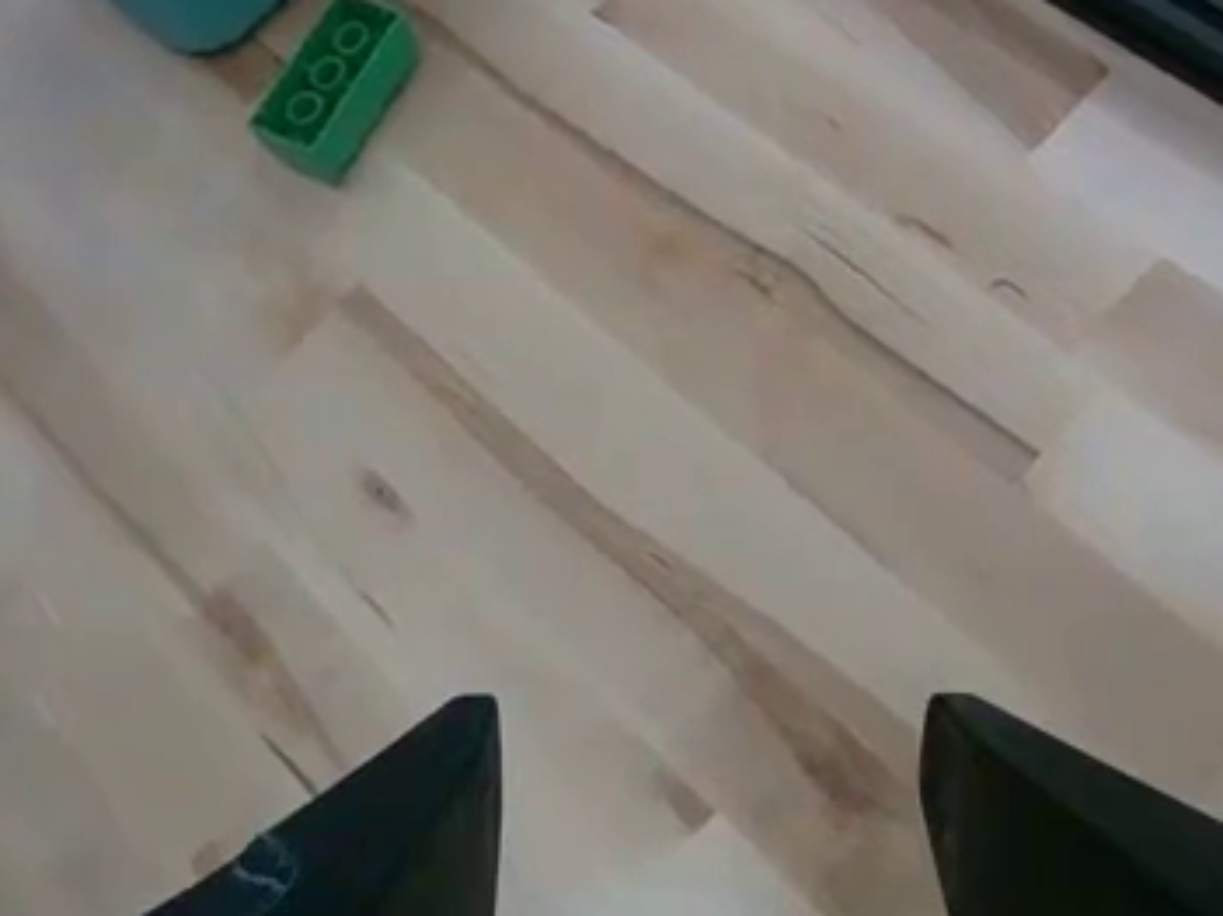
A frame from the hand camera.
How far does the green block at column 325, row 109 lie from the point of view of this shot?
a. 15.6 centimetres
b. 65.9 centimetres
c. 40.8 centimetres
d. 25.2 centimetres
c

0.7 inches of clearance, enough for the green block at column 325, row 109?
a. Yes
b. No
b

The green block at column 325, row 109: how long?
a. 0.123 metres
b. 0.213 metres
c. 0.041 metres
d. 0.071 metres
d

